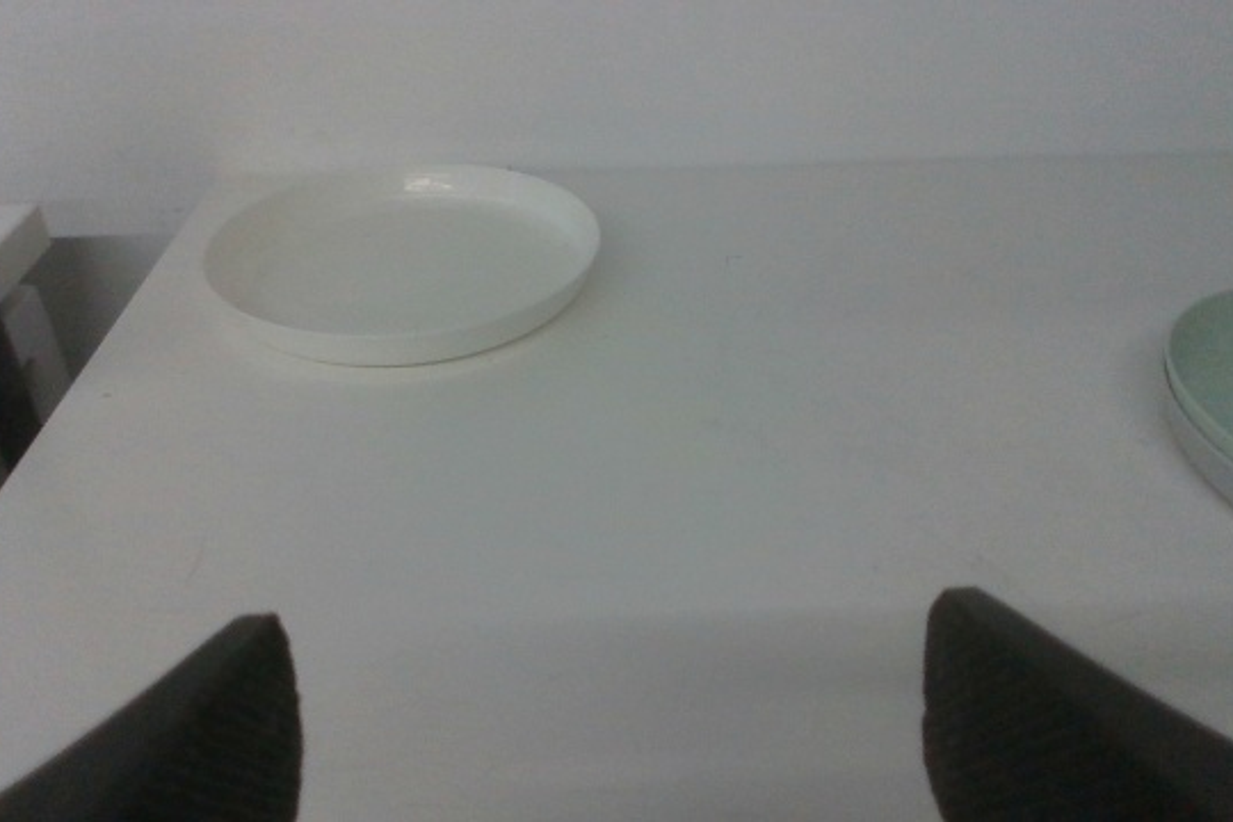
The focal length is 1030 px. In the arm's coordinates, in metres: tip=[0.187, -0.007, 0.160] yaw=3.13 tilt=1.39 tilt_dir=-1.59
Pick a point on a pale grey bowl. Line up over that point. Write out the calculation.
Pale grey bowl: pixel (1227, 453)
Spot straight below the gripper: below the picture
Offset right in the picture ≈ 0.208 m
Offset up in the picture ≈ 0.193 m
Picture right, in the arm's axes = (cos(yaw), sin(yaw)) = (cos(3.13), sin(3.13)) = (-1.000, 0.012)
Picture up, in the arm's axes = (-sin(yaw), cos(yaw)) = (-0.012, -1.000)
Move = offset right · picture right + offset up · picture up = 0.208 · (-1.000, 0.012) + 0.193 · (-0.012, -1.000) = (-0.210, -0.191) m
Target = tip + move = (0.187, -0.007) + (-0.210, -0.191) = (-0.023, -0.198) m
Distance to move = √((-0.210)² + (-0.191)²) = 0.284 m
Lined up before moving (within 0.02 m)? 0.284 ≥ 0.02, so no
